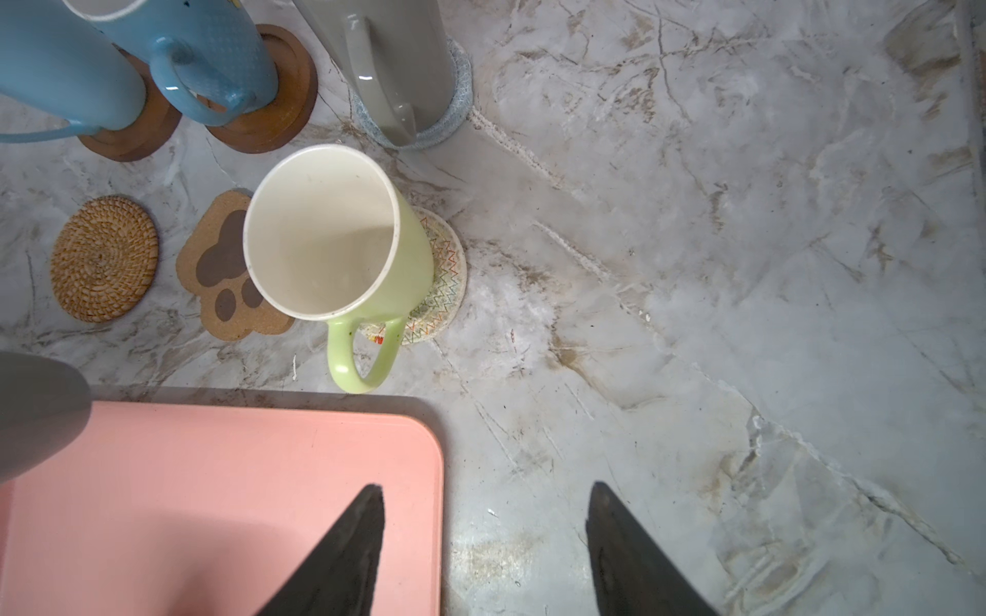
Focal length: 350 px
TCP correction for the green mug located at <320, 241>	Left 107 mm, up 23 mm
fingertip distance (the paw coaster located at <218, 267>)	308 mm
measured fingertip distance to the rattan coaster located at <103, 259>	409 mm
